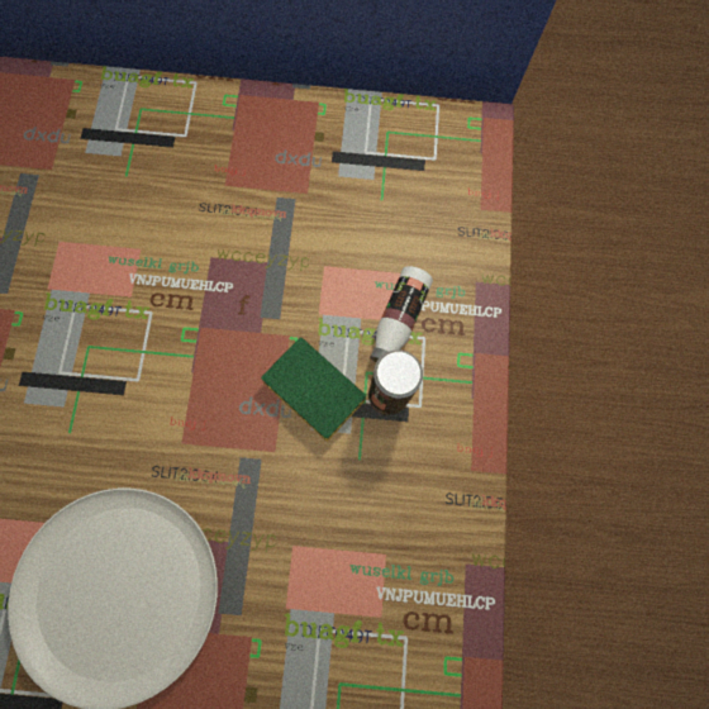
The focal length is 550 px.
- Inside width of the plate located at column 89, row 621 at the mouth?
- 0.232 m
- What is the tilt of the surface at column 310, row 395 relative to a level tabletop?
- 0°
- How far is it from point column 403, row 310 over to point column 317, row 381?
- 0.141 m
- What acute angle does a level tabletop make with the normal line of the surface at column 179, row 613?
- 90°
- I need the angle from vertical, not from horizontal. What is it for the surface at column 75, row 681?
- 66°
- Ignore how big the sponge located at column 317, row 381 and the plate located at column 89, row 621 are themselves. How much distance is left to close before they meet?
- 0.174 m
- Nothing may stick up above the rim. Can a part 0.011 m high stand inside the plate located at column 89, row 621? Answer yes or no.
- yes
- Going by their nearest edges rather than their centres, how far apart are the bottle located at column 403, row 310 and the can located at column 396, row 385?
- 0.007 m
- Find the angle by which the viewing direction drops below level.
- 75°
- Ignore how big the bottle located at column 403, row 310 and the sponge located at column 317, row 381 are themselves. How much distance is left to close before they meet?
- 0.041 m
